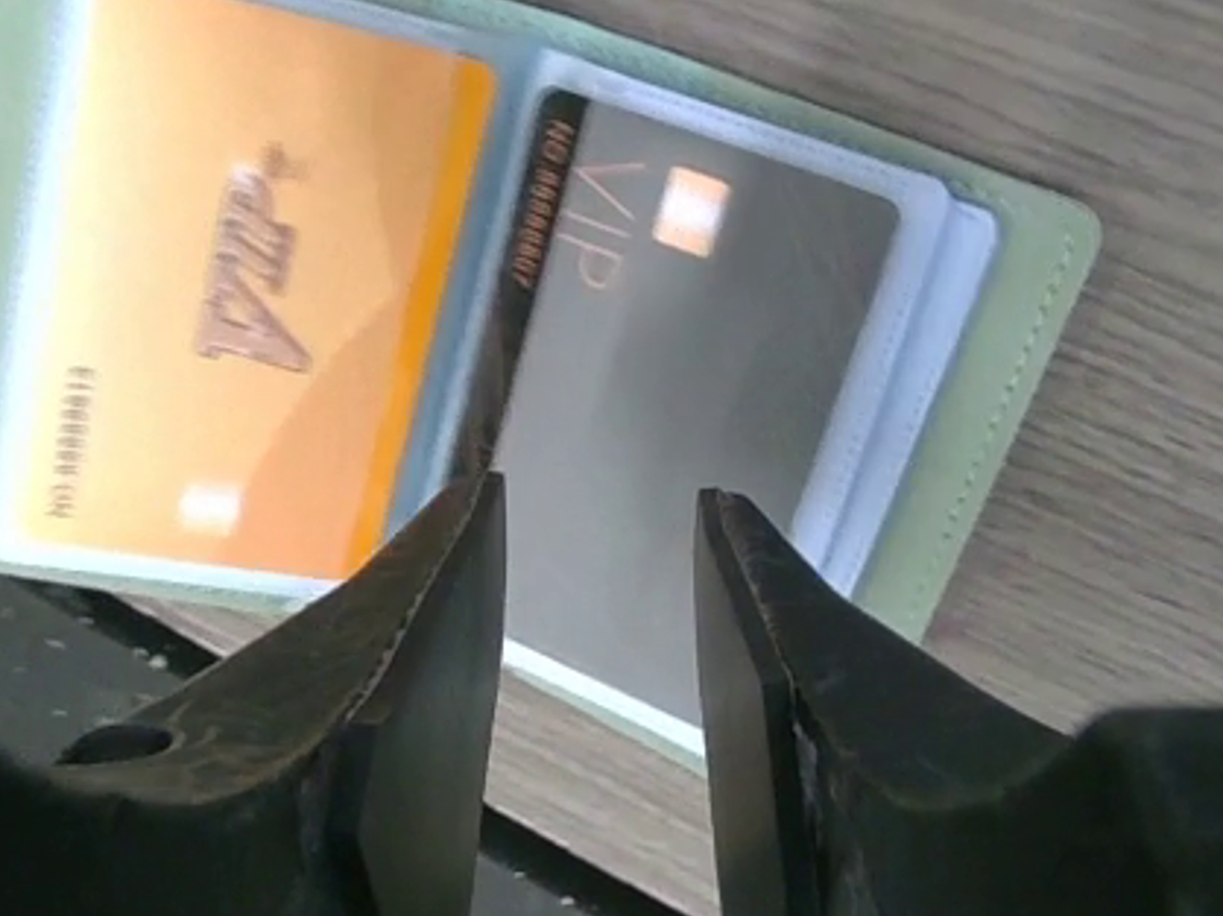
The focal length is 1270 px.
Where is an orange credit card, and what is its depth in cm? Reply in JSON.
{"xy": [273, 136], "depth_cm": 17.5}
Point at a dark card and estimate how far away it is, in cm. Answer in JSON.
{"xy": [721, 250], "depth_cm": 17.7}
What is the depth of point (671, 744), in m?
0.209
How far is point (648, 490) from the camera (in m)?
0.189
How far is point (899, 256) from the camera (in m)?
0.170
